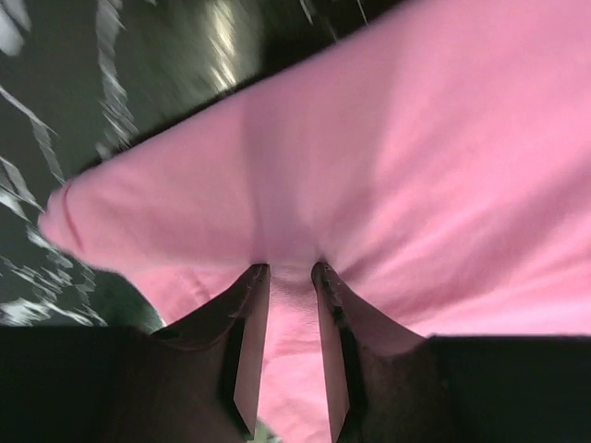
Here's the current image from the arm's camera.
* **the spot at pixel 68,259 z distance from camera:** 16 cm
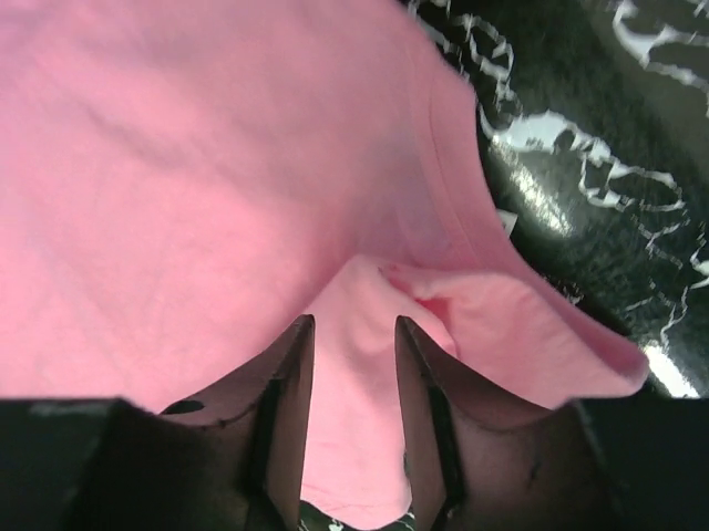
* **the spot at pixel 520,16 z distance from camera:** 16 cm
